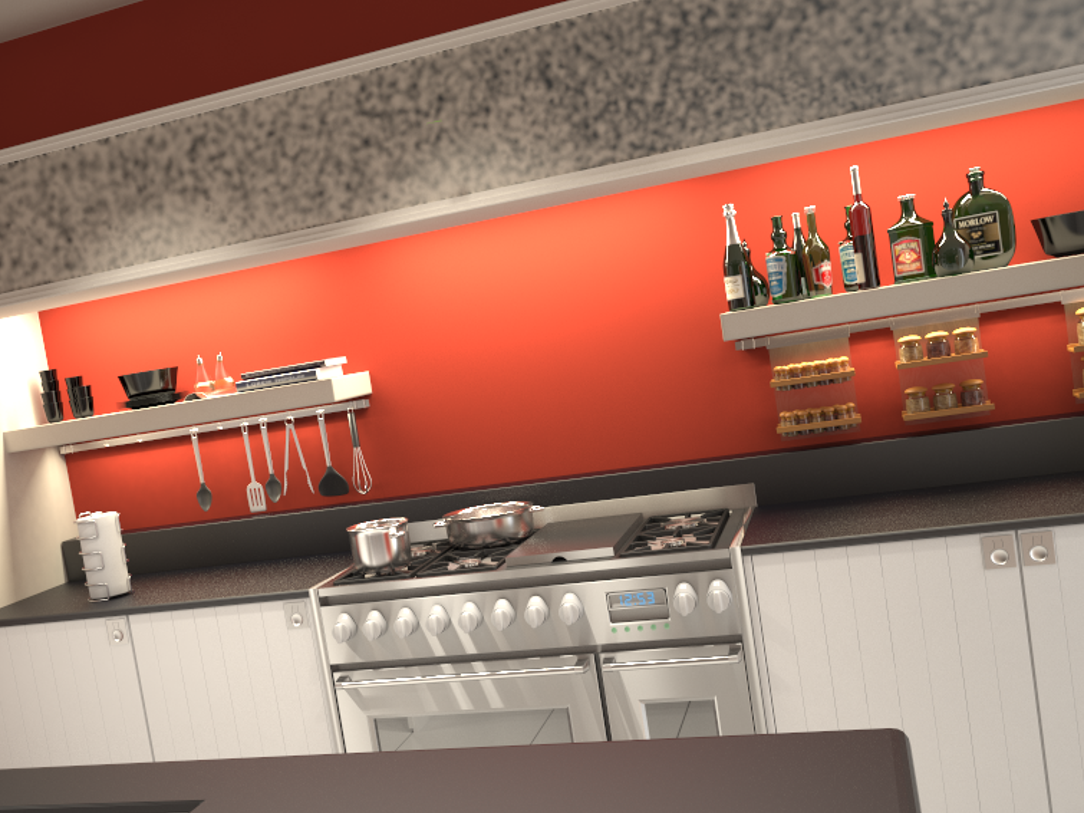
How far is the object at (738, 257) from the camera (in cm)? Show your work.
Endpoints: (729, 203), (742, 310)
True size ≈ 33.1 cm
Apparent size = sqrt((742 - 729)^2 + (310 - 203)^2) = 108 px
Focal length ≈ 1270 px
Depth = focal length * true size / apparent size = 1270 * 33.1 / 108 = 389.2 cm
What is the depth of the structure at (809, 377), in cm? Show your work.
Endpoints: (806, 333), (820, 435)
True size ≈ 33.1 cm
Apparent size = sqrt((820 - 806)^2 + (435 - 333)^2) = 103 px
Depth = focal length * true size / apparent size = 1270 * 33.1 / 103 = 408.1 cm
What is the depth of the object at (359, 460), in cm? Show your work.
Endpoints: (354, 411), (361, 494)
True size ≈ 31.0 cm
Apparent size = sqrt((361 - 354)^2 + (494 - 411)^2) = 83 px
Depth = focal length * true size / apparent size = 1270 * 31.0 / 83 = 474.3 cm
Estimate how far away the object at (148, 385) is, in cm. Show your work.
Endpoints: (119, 380), (177, 370)
True size ≈ 22.6 cm
Apparent size = sqrt((177 - 119)^2 + (380 - 370)^2) = 59 px
Depth = focal length * true size / apparent size = 1270 * 22.6 / 59 = 486.5 cm
